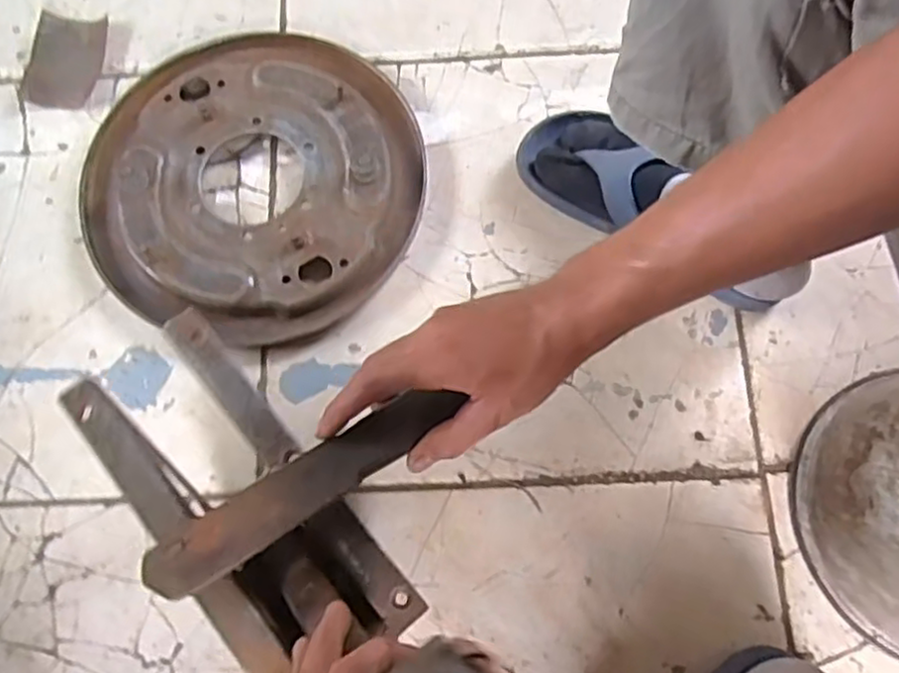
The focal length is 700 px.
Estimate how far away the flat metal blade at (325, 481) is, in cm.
37.8
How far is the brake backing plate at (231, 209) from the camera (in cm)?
63.4
